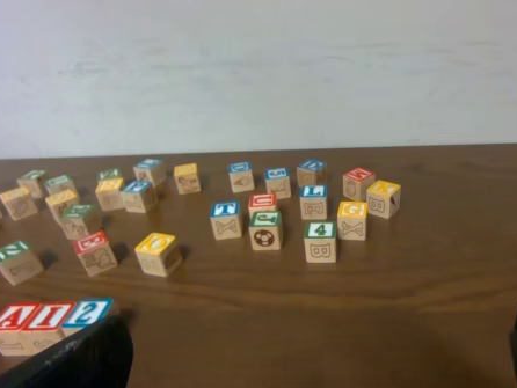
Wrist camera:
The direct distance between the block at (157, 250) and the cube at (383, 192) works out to 24.5 cm.
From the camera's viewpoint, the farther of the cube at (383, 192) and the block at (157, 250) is the cube.
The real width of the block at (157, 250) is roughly 3.9 cm.
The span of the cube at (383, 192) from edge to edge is 3.9 cm.
